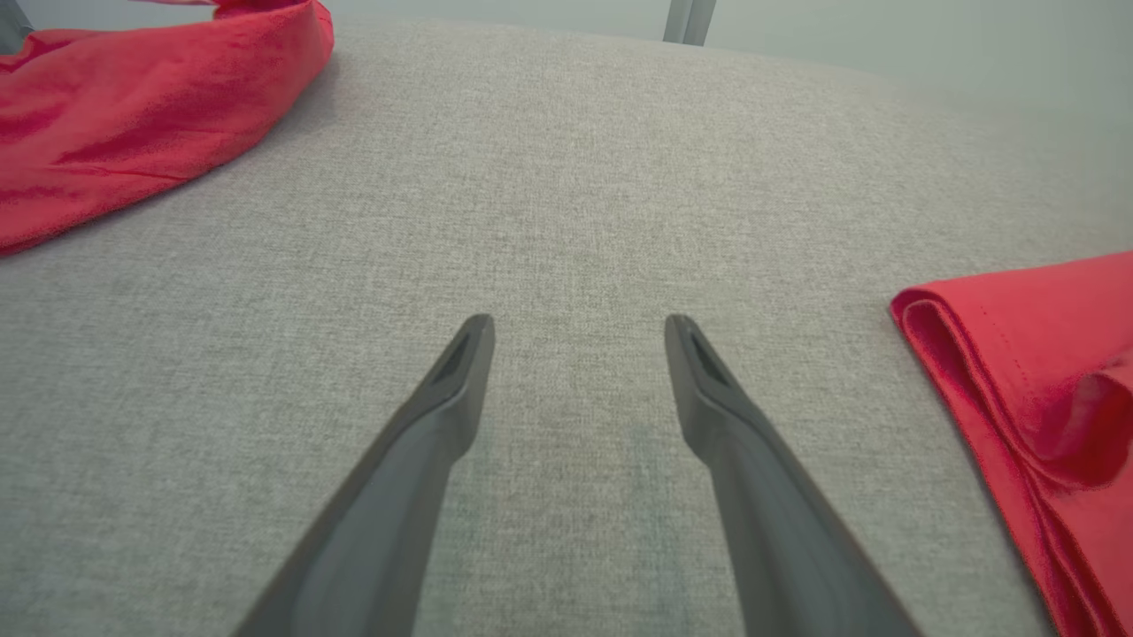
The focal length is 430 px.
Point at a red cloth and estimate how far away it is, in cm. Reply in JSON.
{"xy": [135, 107], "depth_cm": 15.3}
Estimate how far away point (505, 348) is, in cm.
14.3
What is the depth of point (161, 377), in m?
0.126
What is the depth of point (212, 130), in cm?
17.4
